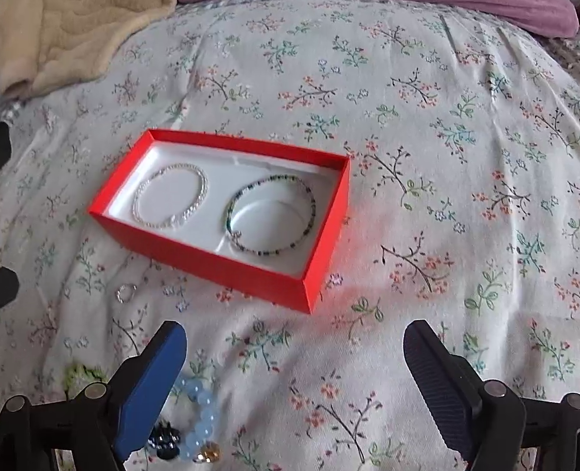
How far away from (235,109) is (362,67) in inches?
5.87

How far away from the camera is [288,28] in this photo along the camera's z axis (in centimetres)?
34.6

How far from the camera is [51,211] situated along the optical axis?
29.3cm

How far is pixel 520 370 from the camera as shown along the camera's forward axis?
15.8 cm

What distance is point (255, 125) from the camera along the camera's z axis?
0.999ft

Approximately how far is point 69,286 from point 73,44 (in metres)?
0.601

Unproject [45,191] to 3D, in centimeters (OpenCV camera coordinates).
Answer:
(-31.8, -5.8, 31.9)

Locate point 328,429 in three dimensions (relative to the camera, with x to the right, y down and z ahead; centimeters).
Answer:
(2.3, 11.7, 16.4)

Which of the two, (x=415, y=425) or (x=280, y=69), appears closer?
(x=415, y=425)

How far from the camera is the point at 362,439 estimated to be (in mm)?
160

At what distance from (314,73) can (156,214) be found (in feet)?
0.757

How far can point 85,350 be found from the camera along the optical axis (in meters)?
0.213

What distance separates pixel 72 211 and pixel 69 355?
157 mm

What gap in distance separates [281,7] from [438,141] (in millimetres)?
307

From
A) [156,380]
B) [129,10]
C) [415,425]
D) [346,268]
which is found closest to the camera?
[156,380]

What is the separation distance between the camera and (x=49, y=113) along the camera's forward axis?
43.6 cm

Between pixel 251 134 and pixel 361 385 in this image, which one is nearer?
pixel 361 385

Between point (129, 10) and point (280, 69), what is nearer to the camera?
point (280, 69)

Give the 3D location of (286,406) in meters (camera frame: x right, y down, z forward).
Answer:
(-0.003, 0.107, 0.177)

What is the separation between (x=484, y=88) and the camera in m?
0.272

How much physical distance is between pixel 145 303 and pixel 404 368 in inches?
7.60

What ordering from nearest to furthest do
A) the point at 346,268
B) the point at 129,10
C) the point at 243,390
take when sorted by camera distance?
1. the point at 243,390
2. the point at 346,268
3. the point at 129,10

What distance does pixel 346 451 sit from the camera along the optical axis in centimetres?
15.8
